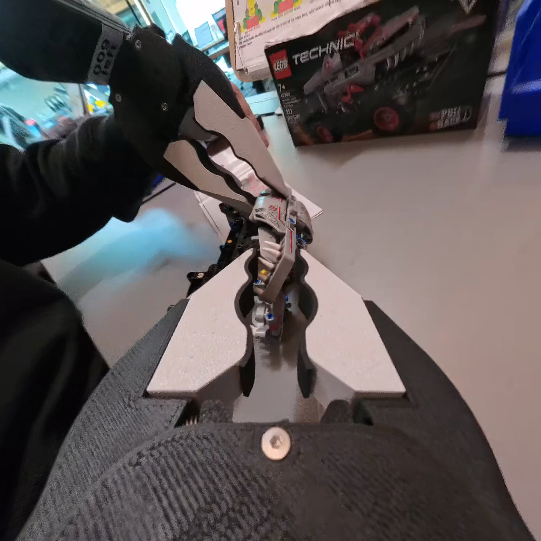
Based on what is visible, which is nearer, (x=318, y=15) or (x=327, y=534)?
(x=327, y=534)

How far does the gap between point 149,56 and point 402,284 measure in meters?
0.259

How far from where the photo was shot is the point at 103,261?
0.442 m

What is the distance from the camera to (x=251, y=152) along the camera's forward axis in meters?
0.190

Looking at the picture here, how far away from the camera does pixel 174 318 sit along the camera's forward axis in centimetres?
8.5

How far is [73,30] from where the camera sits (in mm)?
139

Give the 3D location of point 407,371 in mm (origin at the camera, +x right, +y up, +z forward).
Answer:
(38, -28, 67)

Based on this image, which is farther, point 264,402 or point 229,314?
point 264,402

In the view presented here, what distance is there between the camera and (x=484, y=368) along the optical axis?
0.473 feet

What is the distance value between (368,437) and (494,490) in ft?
0.079

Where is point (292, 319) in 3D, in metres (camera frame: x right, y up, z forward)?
(0.020, -0.044, 0.217)

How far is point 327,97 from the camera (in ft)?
1.145

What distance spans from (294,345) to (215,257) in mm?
171

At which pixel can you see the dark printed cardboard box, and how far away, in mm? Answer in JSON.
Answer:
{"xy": [394, 76], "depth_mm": 289}

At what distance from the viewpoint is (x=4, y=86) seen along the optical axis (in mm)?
3687

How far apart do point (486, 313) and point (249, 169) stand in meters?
0.388

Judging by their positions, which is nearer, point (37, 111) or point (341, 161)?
point (341, 161)

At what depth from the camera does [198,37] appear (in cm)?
411.4
